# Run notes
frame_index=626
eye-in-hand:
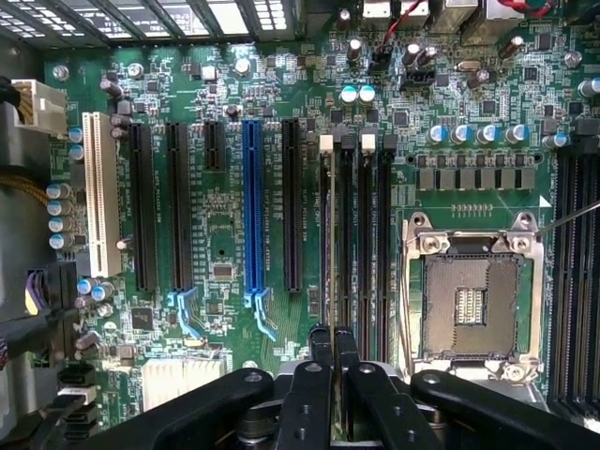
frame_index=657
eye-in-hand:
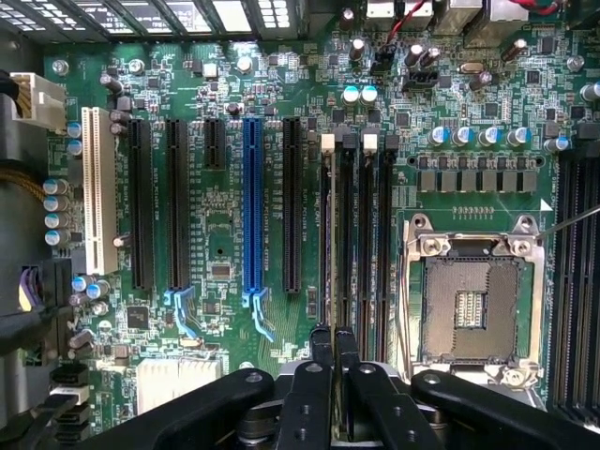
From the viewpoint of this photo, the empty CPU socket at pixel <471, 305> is eight inches away.
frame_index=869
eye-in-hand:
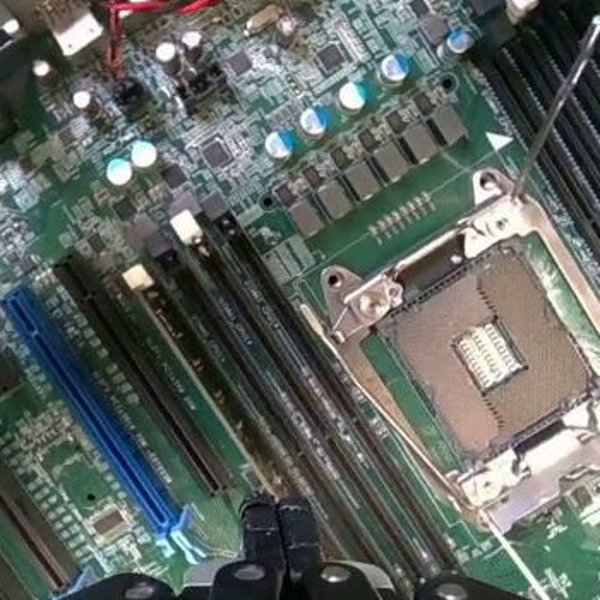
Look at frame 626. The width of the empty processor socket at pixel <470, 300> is two inches.
